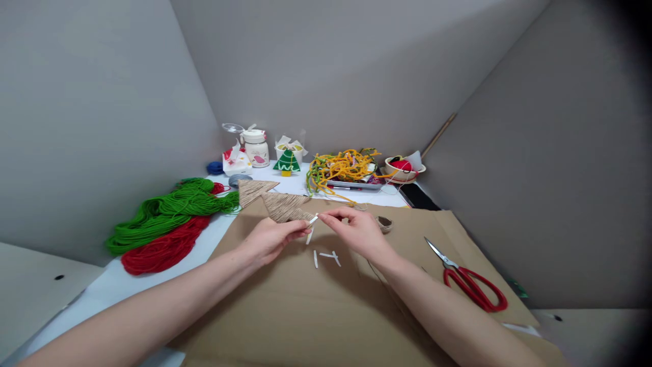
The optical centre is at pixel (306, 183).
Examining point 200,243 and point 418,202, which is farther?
point 418,202

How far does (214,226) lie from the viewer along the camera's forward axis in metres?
0.397

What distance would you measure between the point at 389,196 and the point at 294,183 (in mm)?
333

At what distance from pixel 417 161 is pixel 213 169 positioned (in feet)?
2.417

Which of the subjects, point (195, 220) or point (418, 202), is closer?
point (195, 220)

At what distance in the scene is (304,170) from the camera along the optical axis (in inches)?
24.87

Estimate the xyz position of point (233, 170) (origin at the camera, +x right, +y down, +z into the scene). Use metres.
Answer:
(-0.258, -0.060, 0.558)

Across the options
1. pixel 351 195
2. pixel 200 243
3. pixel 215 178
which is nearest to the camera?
pixel 200 243

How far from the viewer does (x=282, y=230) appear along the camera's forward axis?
250 mm

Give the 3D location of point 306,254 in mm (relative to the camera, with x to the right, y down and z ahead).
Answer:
(-1, 201, 339)

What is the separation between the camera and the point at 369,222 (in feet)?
0.785

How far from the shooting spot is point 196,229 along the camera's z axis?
36.4 cm

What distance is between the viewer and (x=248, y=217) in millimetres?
403

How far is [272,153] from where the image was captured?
624 millimetres

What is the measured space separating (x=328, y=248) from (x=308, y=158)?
435 mm

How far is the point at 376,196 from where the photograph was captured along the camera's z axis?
0.525 metres

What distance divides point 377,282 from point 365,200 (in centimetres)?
27.6

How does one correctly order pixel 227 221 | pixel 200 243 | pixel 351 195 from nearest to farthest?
pixel 200 243
pixel 227 221
pixel 351 195

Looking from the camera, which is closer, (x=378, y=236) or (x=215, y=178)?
(x=378, y=236)

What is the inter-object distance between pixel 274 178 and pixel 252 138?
0.198 meters

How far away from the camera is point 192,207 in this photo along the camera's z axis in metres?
0.357

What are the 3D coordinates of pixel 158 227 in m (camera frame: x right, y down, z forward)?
(-0.294, 0.115, 0.314)

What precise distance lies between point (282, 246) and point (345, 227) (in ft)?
0.414
